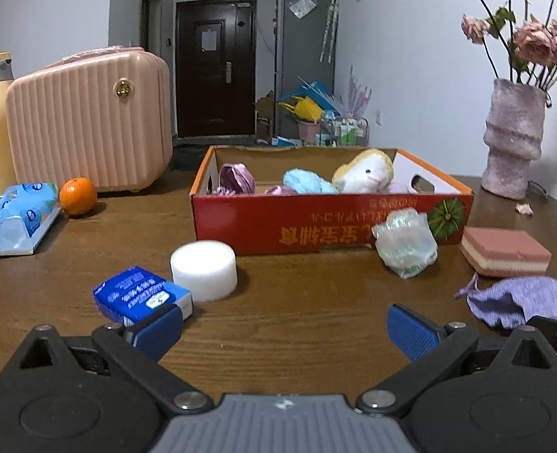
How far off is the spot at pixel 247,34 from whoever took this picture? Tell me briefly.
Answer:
Its depth is about 4068 millimeters.
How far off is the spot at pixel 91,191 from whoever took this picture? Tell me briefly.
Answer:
Its depth is about 433 millimeters.
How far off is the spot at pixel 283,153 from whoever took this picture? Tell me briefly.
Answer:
Its depth is about 524 millimeters.
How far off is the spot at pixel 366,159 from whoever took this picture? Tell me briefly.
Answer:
Its depth is about 412 millimeters.
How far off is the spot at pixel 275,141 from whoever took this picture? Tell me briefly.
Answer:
Its depth is about 2966 millimeters.
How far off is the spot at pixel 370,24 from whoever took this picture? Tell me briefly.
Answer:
Its depth is about 1784 millimeters.
